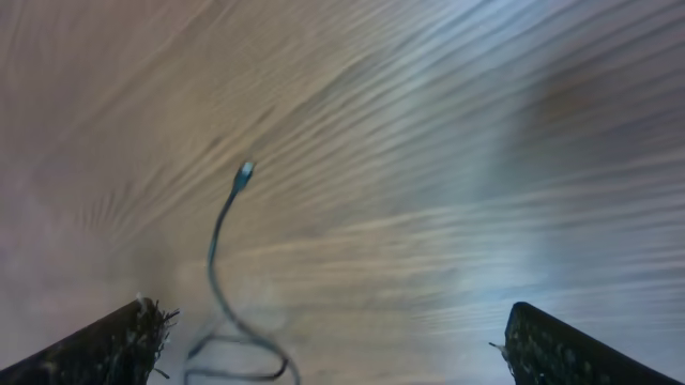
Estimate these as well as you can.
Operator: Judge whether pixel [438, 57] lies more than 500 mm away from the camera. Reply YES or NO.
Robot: NO
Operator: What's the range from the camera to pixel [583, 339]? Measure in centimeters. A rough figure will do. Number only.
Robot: 7
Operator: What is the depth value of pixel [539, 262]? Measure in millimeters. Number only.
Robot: 242
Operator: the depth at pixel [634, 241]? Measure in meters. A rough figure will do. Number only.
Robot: 0.21
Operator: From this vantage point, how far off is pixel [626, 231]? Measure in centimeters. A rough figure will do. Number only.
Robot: 21
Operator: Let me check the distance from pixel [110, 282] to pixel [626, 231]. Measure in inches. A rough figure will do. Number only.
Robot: 26
